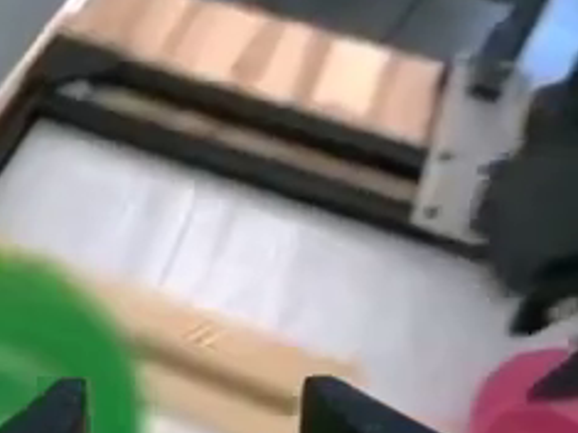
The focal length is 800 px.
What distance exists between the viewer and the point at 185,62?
2.128 feet

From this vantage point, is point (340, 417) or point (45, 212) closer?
point (340, 417)

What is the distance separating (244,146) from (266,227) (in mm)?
67

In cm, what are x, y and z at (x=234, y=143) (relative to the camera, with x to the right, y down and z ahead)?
(-4.2, -5.3, 59.9)

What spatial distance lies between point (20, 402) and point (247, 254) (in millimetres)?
324

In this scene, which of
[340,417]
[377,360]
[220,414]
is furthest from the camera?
[377,360]

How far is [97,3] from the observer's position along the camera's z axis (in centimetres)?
68.1

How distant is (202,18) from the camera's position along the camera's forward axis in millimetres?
694

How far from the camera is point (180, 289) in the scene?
0.527 meters

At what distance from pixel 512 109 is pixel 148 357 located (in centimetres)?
43.7

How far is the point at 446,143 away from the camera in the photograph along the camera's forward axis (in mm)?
614

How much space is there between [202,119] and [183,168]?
52 mm

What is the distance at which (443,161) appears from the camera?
1.976 ft

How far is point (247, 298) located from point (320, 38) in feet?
0.889

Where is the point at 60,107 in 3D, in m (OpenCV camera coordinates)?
(-0.168, -0.081, 0.571)

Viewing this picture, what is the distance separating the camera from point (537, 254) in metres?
0.318

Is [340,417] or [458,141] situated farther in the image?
[458,141]

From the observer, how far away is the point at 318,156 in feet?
2.002

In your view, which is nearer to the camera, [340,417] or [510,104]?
[340,417]

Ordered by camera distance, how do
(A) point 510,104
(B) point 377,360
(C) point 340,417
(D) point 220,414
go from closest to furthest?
(C) point 340,417 < (D) point 220,414 < (B) point 377,360 < (A) point 510,104

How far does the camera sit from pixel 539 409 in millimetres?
489

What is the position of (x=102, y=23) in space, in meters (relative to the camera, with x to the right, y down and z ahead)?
(-0.157, -0.162, 0.663)

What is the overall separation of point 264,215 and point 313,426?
1.571 feet
